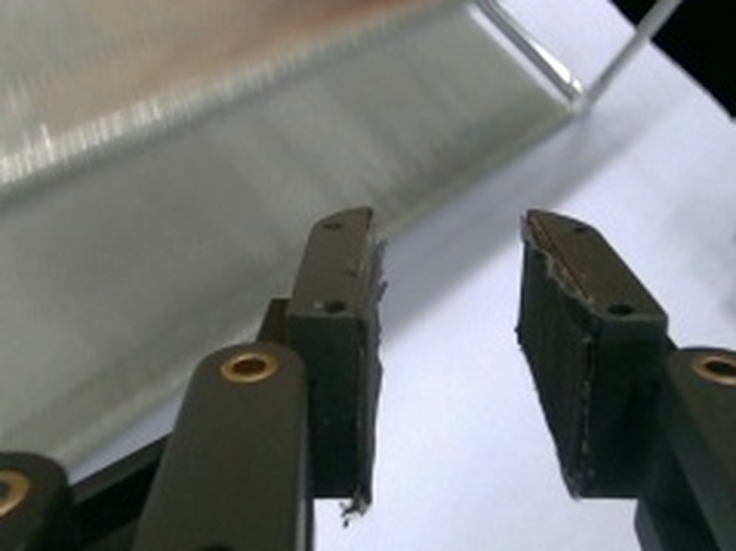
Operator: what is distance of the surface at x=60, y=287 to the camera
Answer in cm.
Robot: 30.6 cm
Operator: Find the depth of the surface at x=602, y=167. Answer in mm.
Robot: 459 mm
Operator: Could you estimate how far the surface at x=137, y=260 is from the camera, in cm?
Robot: 32.3 cm
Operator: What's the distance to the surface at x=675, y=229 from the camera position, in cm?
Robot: 45.4 cm
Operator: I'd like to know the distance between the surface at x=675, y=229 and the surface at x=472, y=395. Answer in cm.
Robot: 21.5 cm
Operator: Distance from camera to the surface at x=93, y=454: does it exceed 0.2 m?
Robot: yes
